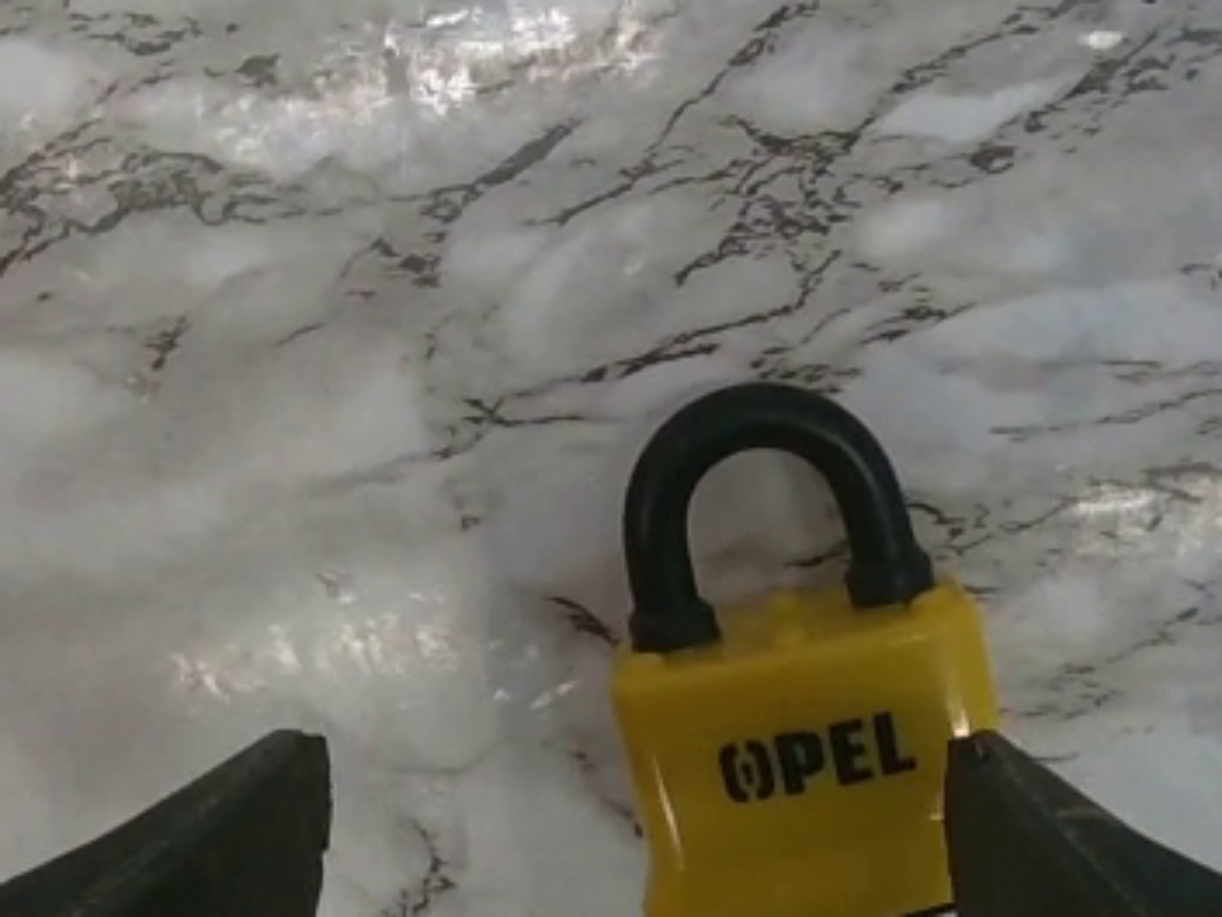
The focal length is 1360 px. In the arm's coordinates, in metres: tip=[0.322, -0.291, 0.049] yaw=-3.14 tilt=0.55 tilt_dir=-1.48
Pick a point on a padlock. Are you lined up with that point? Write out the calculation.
Padlock: pixel (789, 724)
Going straight down, the gripper lands at: (641, 726)
Offset right in the picture: about 0.017 m
Offset up in the picture: about 0.001 m
Picture right, in the arm's axes = (cos(yaw), sin(yaw)) = (cos(-3.14), sin(-3.14)) = (-1.000, -0.002)
Picture up, in the arm's axes = (-sin(yaw), cos(yaw)) = (0.002, -1.000)
Move = offset right * picture right + offset up * picture up = 0.017 * (-1.000, -0.002) + 0.001 * (0.002, -1.000) = (-0.017, -0.001) m
Target = tip + move = (0.322, -0.291) + (-0.017, -0.001) = (0.305, -0.292) m
Length of the move = sqrt((-0.017)^2 + (-0.001)^2) = 0.017 m
Lined up (within 0.02 m)? 0.017 < 0.02, so yes
